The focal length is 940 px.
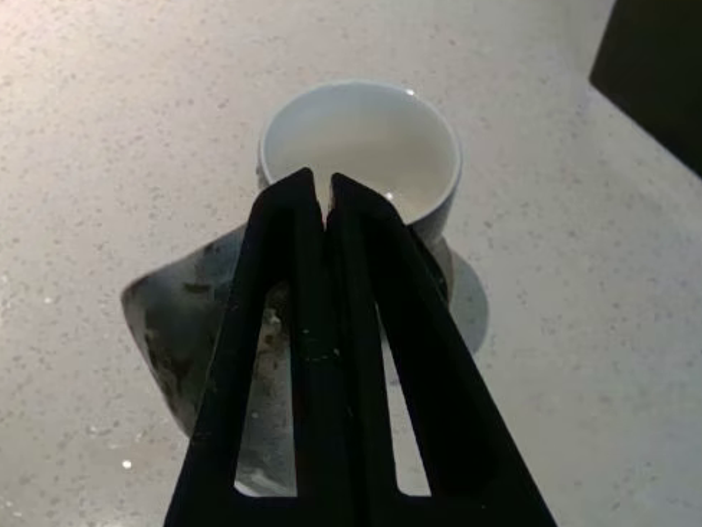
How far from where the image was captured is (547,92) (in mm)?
586

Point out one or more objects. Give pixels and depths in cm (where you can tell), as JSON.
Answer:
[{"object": "greyish pouch", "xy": [180, 336]}, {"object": "cup", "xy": [363, 146], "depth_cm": 43.5}]

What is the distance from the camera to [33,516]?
0.415m

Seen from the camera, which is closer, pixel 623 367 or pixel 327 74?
pixel 623 367

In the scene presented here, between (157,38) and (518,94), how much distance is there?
0.756 feet

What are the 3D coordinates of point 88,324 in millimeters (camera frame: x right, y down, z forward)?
(-137, 31, 473)

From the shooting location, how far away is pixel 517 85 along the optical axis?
587mm

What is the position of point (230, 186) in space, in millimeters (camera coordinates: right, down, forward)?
(-70, -45, 531)

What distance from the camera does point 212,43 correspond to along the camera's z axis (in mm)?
593

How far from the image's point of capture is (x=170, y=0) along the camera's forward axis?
612 millimetres

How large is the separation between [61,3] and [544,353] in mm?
384

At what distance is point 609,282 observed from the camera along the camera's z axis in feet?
1.673

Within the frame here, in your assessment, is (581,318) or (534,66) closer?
(581,318)

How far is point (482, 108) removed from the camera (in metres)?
0.575

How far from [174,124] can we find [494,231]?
198 mm

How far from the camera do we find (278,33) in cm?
60.1

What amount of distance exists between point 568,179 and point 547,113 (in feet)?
0.167
